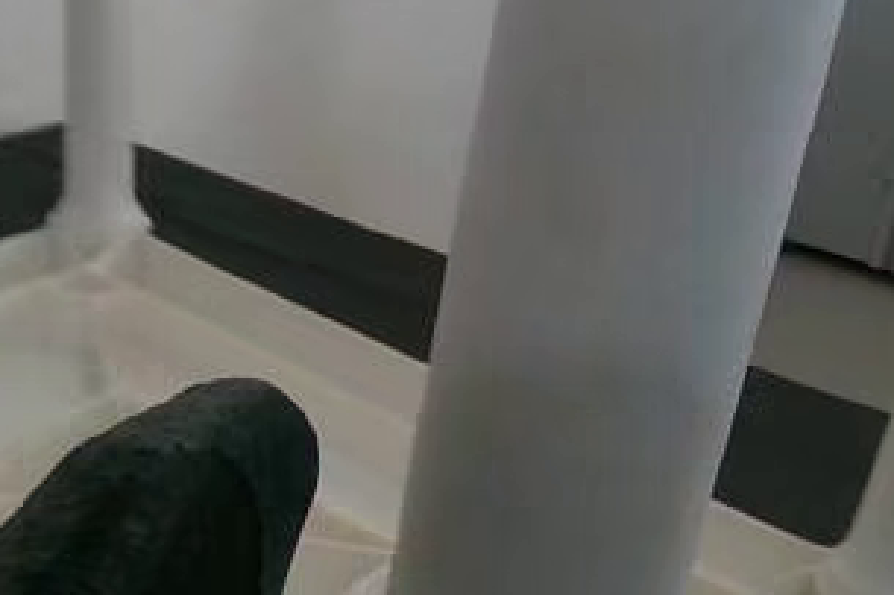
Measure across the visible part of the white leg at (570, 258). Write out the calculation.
Actual span ≈ 2.8 cm
Endpoints: (454, 236), (762, 296)
Span in the image = √((762 − 454)² + (296 − 236)²) = 314 px
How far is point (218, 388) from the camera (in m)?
0.094
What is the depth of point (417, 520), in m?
0.111
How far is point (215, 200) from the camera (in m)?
0.765
